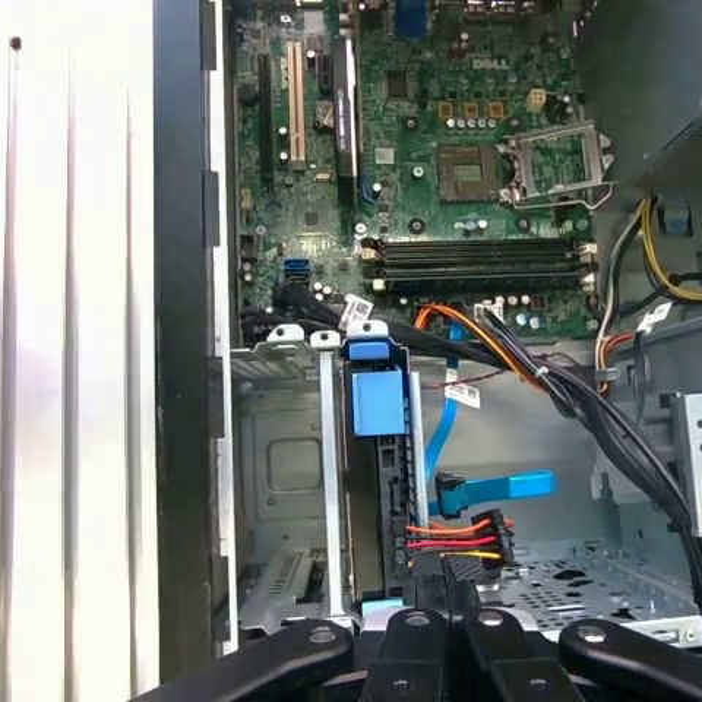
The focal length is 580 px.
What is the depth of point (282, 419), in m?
0.389
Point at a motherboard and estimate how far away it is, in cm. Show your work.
Pixel: (420, 161)
Edges: (239, 168), (606, 168)
Size in pixels = 606 - 239 = 367 px
True size ≈ 24.8 cm
Depth = focal length · true size / size in pixels = 580 · 24.8 / 367 = 39.2 cm
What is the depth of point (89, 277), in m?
0.390
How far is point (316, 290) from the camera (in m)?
0.383
